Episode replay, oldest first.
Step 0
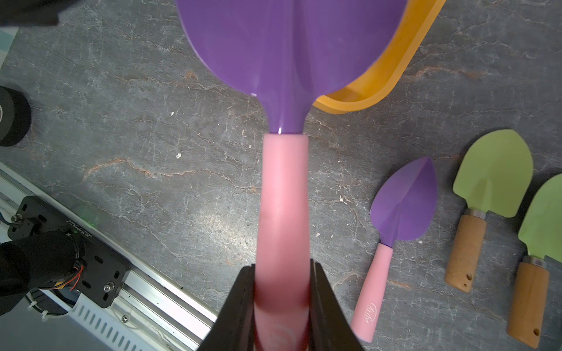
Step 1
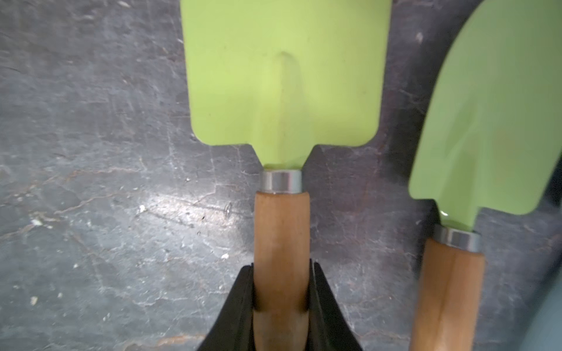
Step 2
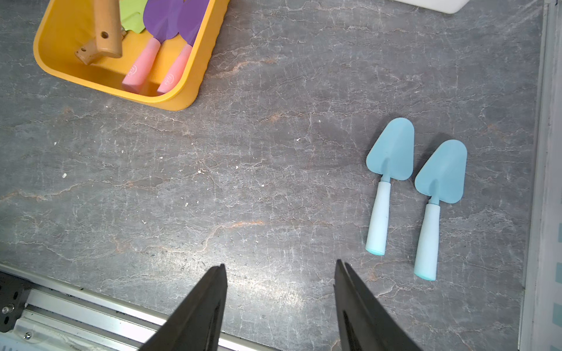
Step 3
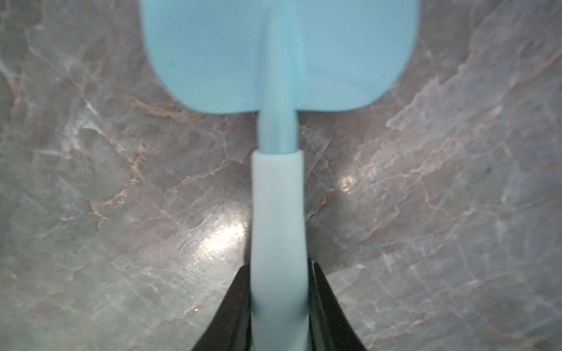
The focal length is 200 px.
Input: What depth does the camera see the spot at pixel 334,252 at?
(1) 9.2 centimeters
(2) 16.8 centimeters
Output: 1
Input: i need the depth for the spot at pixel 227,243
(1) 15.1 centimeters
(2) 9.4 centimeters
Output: 2
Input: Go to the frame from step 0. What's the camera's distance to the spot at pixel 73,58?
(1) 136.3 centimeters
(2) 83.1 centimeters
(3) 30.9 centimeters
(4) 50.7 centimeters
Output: 3
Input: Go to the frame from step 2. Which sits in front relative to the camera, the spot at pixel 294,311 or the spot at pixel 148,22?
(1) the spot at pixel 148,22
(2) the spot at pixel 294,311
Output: 2
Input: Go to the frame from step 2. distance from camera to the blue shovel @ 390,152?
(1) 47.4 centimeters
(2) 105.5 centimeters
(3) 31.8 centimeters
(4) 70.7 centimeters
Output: 3
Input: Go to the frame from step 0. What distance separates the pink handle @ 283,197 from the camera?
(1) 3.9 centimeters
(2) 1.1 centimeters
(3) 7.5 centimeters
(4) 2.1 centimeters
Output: 3
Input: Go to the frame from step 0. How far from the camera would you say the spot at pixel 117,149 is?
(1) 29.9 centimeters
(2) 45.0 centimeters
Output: 1
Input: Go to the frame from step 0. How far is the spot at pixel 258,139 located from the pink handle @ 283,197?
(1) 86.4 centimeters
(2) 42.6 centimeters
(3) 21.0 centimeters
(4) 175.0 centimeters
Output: 3
